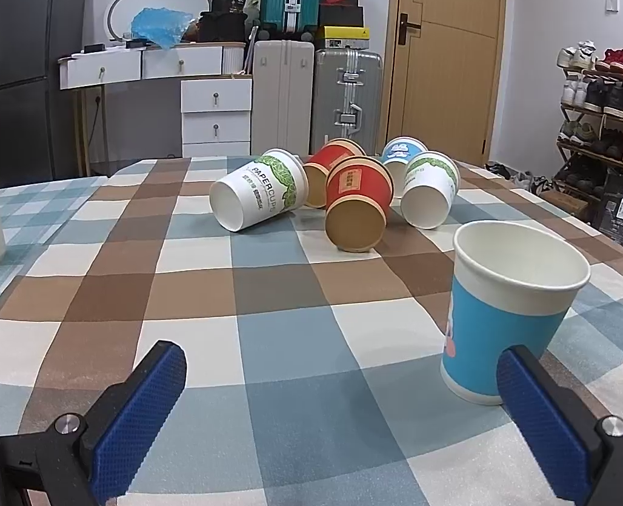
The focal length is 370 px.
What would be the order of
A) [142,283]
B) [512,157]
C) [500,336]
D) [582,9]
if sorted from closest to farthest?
[500,336] → [142,283] → [582,9] → [512,157]

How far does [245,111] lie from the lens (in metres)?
1.682

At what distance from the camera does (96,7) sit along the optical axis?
5.198 ft

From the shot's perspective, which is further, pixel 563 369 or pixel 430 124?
pixel 430 124

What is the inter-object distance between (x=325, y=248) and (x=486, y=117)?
2.672m

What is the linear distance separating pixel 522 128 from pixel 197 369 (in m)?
2.734

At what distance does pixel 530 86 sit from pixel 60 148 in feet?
9.722

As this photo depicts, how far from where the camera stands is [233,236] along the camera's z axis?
0.357m

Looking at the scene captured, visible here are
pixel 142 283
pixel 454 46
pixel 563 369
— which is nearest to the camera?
pixel 563 369

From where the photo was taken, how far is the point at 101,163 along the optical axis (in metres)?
1.963

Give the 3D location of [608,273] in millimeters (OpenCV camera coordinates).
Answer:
(318, 26, 308)

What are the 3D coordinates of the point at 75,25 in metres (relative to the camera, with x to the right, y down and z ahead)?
(-1.364, -1.239, 1.487)

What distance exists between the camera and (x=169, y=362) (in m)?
0.106

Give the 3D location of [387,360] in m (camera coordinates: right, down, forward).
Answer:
(0.044, 0.064, 0.212)

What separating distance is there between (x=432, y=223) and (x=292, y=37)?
1.619 meters

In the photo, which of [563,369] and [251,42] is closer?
[563,369]

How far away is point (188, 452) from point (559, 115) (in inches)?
100.94

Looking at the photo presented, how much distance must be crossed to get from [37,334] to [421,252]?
0.332m

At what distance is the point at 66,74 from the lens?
136.5cm

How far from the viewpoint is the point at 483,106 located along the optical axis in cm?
240.8

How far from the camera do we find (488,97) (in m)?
2.381

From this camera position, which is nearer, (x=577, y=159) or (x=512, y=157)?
(x=577, y=159)

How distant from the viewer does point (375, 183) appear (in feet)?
1.116
